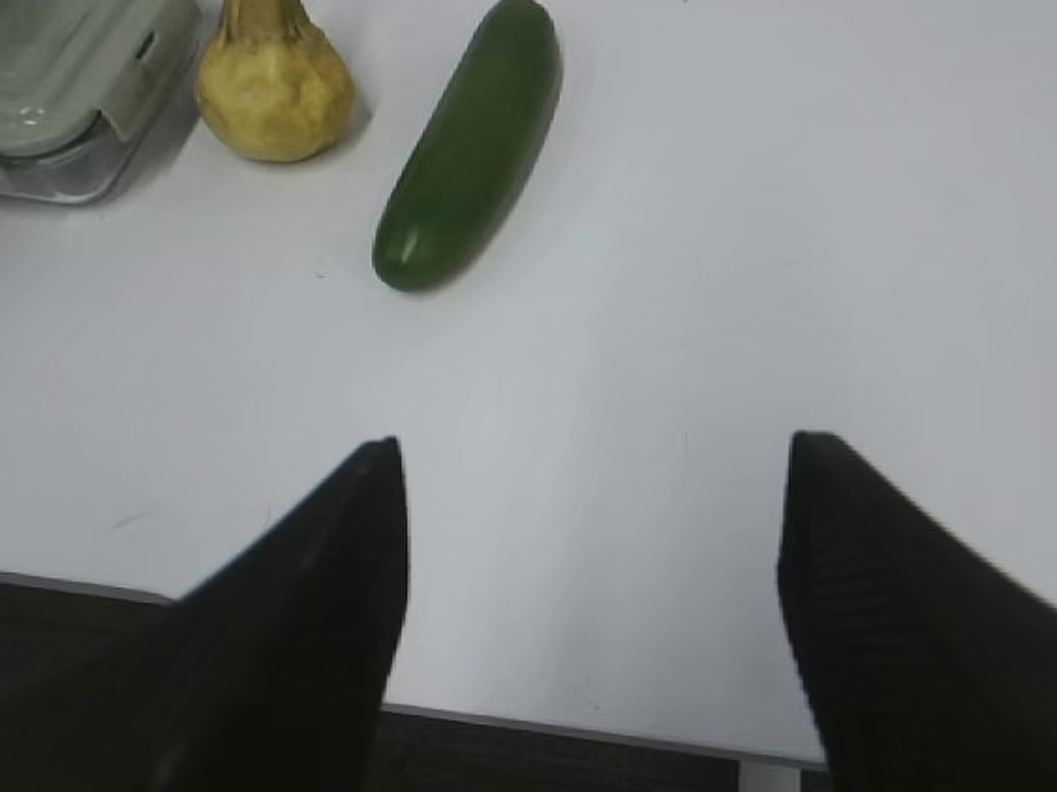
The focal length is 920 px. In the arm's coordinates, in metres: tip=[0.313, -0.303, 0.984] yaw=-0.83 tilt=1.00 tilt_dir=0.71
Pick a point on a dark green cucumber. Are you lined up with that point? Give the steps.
Dark green cucumber: pixel (477, 149)
Where the gripper would land, going straight down: (556, 741)
Error right in the picture ≈ -0.037 m
Error up in the picture ≈ 0.233 m
Picture right, in the arm's axes = (cos(yaw), sin(yaw)) = (cos(-0.83), sin(-0.83)) = (0.675, -0.738)
Picture up, in the arm's axes = (-sin(yaw), cos(yaw)) = (0.738, 0.675)
Move = error right * picture right + error up * picture up = -0.037 * (0.675, -0.738) + 0.233 * (0.738, 0.675) = (0.147, 0.185) m
Target = tip + move = (0.313, -0.303) + (0.147, 0.185) = (0.460, -0.118) m
Length of the move = sqrt(0.147^2 + 0.185^2) = 0.236 m
Lined up (within 0.02 m)? 0.236 >= 0.02, so no
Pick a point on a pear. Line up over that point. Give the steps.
Pear: pixel (273, 79)
Where the gripper would land, going straight down: (556, 741)
Error right in the picture ≈ -0.125 m
Error up in the picture ≈ 0.258 m
Picture right, in the arm's axes = (cos(yaw), sin(yaw)) = (cos(-0.83), sin(-0.83)) = (0.675, -0.738)
Picture up, in the arm's axes = (-sin(yaw), cos(yaw)) = (0.738, 0.675)
Move = error right * picture right + error up * picture up = -0.125 * (0.675, -0.738) + 0.258 * (0.738, 0.675) = (0.106, 0.266) m
Target = tip + move = (0.313, -0.303) + (0.106, 0.266) = (0.419, -0.037) m
Length of the move = sqrt(0.106^2 + 0.266^2) = 0.286 m
Lined up before the move (within 0.02 m)? 0.286 >= 0.02, so no
